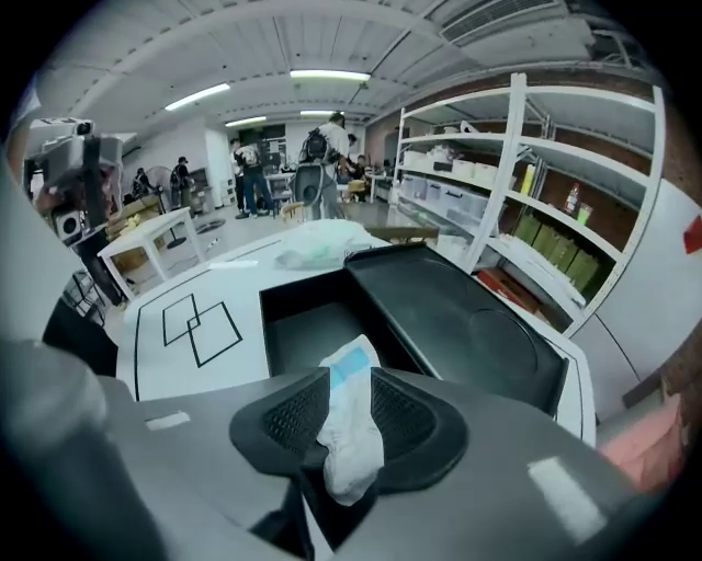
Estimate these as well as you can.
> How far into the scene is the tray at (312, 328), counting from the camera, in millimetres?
195 millimeters
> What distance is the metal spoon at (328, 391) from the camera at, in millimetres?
I can't spot any metal spoon.
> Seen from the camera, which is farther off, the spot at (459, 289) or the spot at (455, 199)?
The spot at (455, 199)
